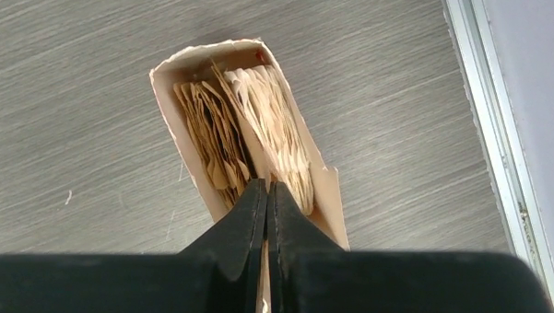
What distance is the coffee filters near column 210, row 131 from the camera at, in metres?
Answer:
0.182 m.
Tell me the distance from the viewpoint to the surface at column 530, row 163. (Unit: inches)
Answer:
14.9 in.
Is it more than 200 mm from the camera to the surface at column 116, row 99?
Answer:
Yes.
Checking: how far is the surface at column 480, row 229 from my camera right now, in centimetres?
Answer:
34.8 cm.
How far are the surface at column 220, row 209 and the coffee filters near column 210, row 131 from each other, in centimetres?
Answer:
3.7 cm.
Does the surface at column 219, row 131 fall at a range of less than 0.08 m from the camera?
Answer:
No.
